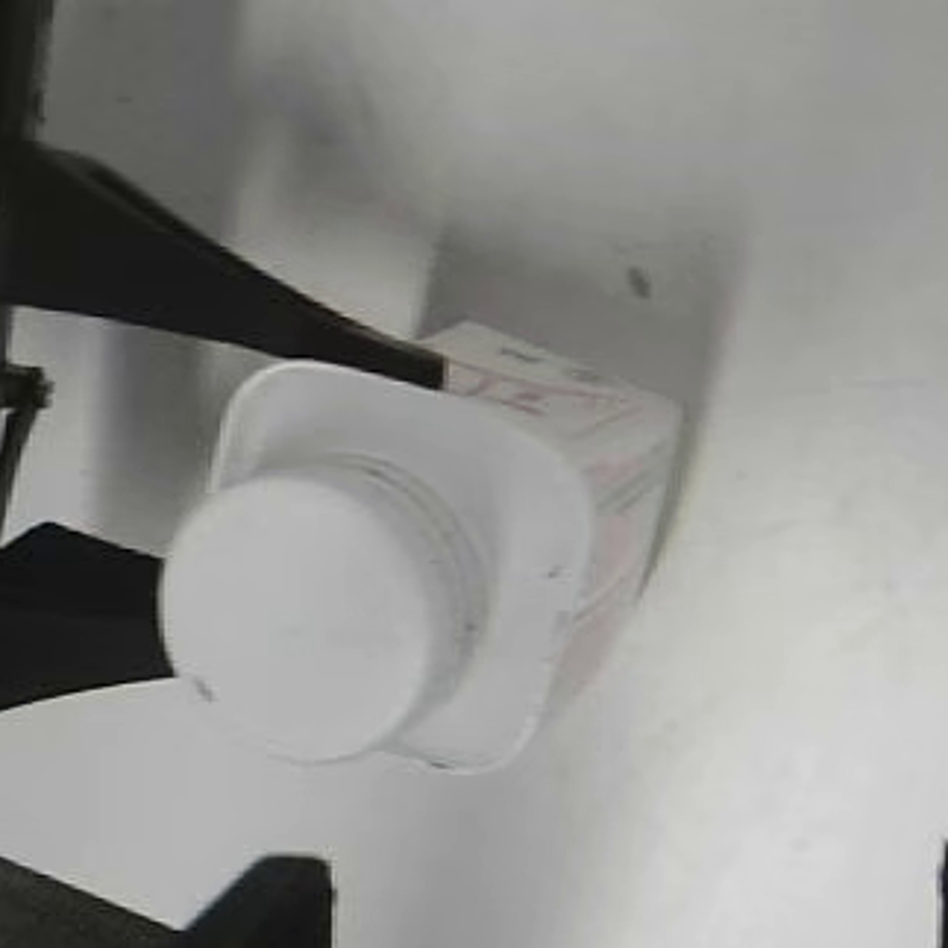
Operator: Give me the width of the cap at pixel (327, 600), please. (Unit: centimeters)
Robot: ~3.9cm.
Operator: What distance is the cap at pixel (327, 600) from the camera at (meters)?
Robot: ~0.186m.
